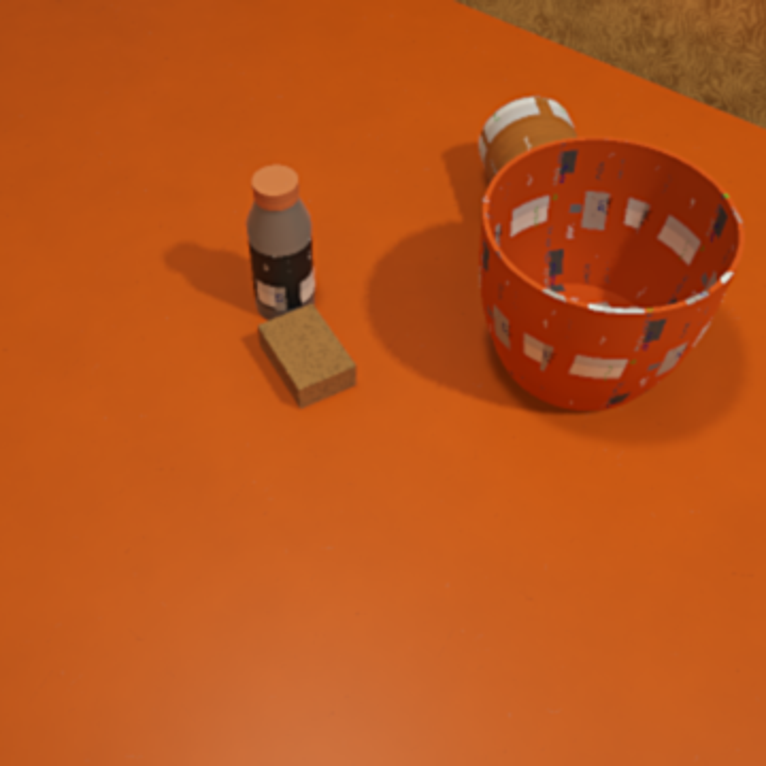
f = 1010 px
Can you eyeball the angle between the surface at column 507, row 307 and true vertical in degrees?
4 deg

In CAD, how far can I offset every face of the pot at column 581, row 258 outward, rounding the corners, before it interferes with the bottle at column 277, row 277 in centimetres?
11.4 centimeters

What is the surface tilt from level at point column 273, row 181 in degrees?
0 deg

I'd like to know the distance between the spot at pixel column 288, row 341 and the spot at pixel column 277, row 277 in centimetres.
4.5 centimeters

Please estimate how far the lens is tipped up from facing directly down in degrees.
38 deg

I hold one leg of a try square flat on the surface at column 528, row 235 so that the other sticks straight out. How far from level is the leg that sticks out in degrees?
11 deg

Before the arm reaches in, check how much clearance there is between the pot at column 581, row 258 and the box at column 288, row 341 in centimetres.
9.2 centimeters

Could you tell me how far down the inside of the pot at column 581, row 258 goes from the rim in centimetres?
11.6 centimeters

